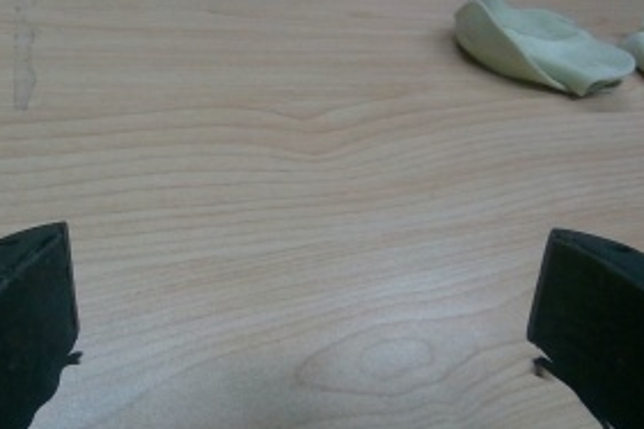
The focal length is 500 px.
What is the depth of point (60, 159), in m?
0.189
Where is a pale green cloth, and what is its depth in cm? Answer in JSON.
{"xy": [530, 44], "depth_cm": 29.2}
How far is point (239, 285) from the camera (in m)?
0.160
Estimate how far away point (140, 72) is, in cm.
23.8
